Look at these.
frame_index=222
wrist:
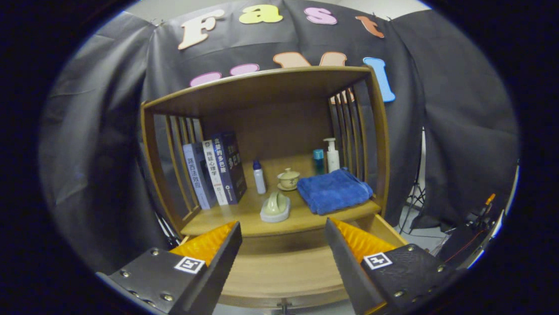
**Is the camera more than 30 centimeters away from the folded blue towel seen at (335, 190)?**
yes

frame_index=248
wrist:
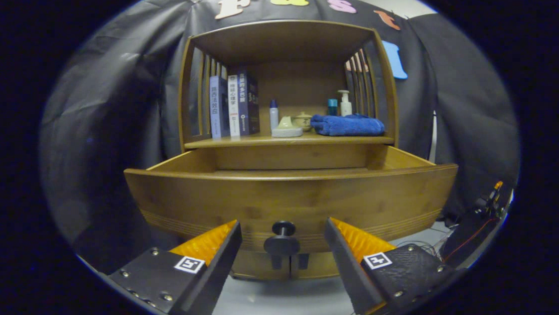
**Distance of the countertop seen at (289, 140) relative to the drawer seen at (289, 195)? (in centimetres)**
21.9

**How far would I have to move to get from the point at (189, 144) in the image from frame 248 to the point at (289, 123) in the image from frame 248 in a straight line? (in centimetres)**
27.1

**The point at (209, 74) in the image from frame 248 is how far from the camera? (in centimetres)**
47.1

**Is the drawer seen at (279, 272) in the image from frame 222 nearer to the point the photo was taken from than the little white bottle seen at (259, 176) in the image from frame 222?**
yes

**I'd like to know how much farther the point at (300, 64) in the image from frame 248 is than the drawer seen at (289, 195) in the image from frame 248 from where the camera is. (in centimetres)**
47.4

